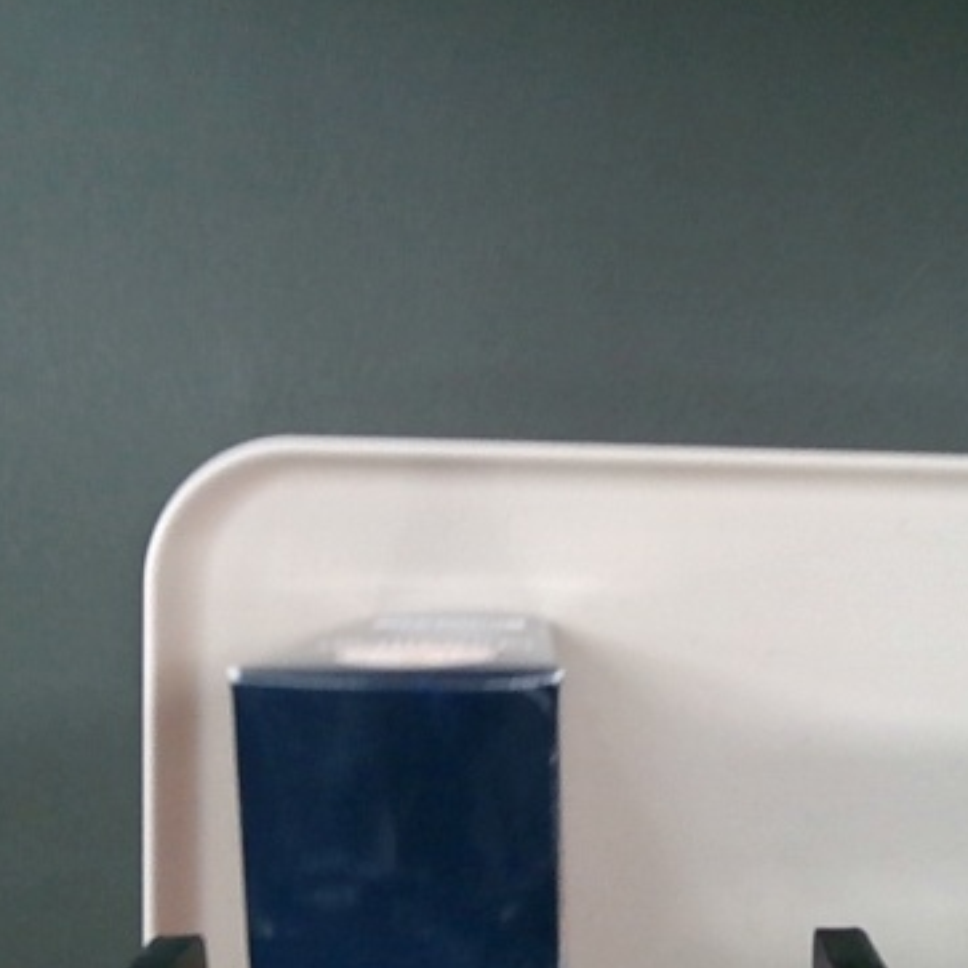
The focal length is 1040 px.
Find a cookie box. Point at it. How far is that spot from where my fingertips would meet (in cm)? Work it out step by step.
Where the fingertips would meet: at (501, 932), depth ≈ 16.3 cm
Cookie box: at (404, 921), depth ≈ 17.0 cm
Forward = object depth − fingertip depth = 17.0 − 16.3 = 0.7 cm
Right of the fingertips ≈ -1.7 cm
Down from the fingertips ≈ 0.0 cm
Distance = √(forward² + right² + down²) = √(0.7² + (-1.7)² + 0.0²) = 1.8 cm
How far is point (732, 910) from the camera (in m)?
0.258
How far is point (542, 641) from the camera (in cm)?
24.3
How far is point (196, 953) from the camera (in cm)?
14.5
